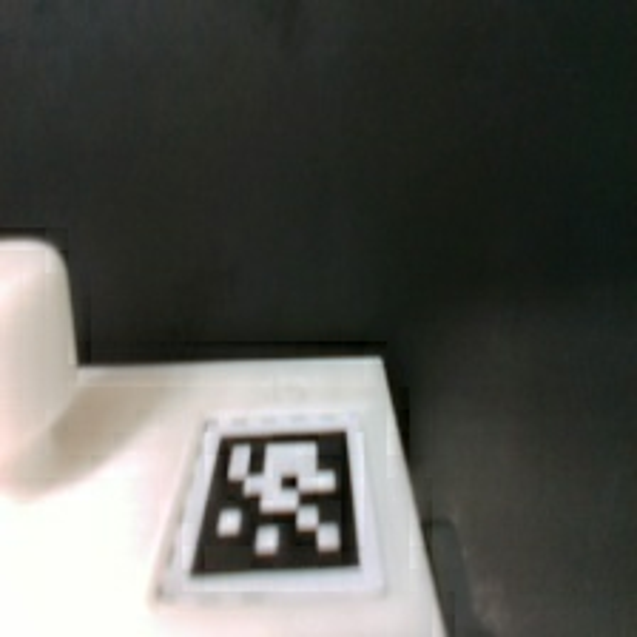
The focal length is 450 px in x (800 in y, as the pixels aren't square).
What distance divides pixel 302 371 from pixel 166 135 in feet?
0.118

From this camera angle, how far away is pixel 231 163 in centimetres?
8.5

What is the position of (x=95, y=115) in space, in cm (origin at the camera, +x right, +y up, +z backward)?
(-4.3, 2.1, -8.4)

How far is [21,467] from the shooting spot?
69mm

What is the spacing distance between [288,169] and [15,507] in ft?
0.174

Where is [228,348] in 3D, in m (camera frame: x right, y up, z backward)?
(-0.019, -0.004, -0.092)

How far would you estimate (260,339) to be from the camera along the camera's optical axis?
9.1 centimetres

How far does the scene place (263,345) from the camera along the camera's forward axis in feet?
0.300

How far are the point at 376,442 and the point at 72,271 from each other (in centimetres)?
6.3

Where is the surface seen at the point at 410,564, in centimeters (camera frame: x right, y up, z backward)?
(1.1, -1.8, -5.7)

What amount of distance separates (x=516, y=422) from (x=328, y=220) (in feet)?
0.151

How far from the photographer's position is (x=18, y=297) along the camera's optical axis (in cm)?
6.4

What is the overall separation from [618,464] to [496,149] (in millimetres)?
48

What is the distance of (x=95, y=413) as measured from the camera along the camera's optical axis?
0.253 ft

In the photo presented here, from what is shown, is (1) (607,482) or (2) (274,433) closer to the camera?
(2) (274,433)

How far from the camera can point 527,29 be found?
3.20 inches

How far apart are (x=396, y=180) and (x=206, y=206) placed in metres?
0.037

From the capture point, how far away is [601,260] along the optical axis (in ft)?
0.289

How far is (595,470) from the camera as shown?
96mm
